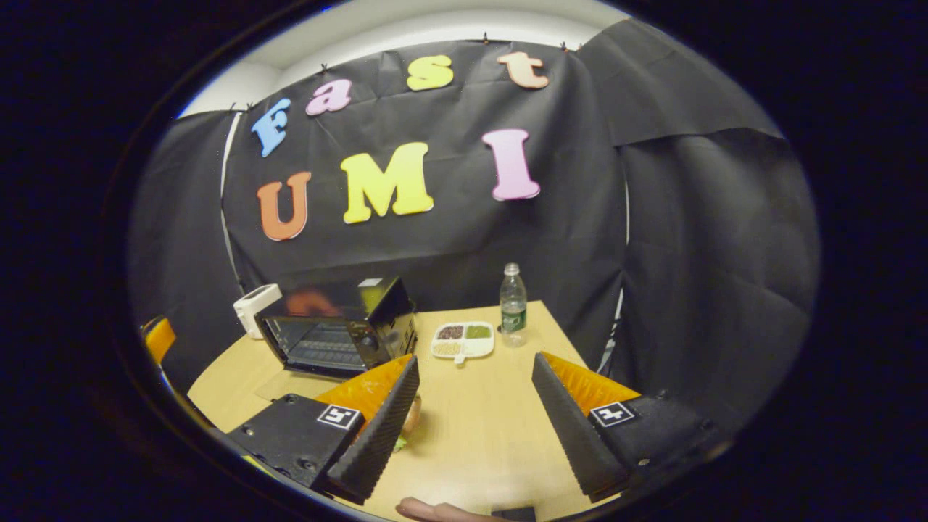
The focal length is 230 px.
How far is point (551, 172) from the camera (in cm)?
74.6
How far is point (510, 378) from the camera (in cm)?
43.5
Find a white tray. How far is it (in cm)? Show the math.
Location: (475, 346)
Edge pixels: (431, 343), (494, 343)
Size in pixels = 494 - 431 = 63 px
True size ≈ 15.8 cm
Depth = focal length * true size / size in pixels = 230 * 15.8 / 63 = 57.7 cm
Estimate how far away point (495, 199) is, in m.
0.78
